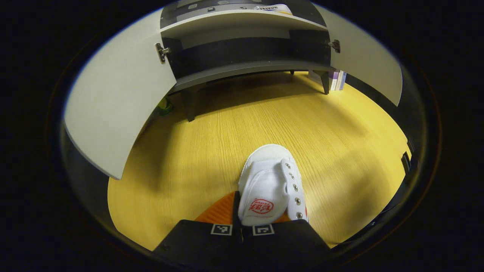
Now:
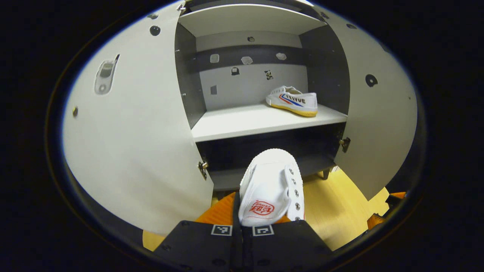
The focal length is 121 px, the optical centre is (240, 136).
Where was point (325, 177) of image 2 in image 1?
[327, 92]
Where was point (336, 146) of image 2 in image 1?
[327, 49]
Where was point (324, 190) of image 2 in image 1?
[332, 105]
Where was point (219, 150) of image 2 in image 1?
[190, 67]
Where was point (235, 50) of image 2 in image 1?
out of view
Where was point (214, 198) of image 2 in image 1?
[183, 123]
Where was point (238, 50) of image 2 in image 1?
out of view
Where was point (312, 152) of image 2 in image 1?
[302, 58]
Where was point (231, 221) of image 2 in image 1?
on the gripper
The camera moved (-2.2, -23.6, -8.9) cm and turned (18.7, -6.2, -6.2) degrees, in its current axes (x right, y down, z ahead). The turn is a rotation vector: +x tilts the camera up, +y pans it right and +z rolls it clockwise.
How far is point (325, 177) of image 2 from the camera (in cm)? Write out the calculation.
In image 1: (327, 92)
Lens distortion: too large to triangulate
Depth by eye ≈ 39.7 cm
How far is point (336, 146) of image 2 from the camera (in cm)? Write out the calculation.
In image 1: (327, 49)
Lens distortion: too large to triangulate
Depth by eye ≈ 32.8 cm
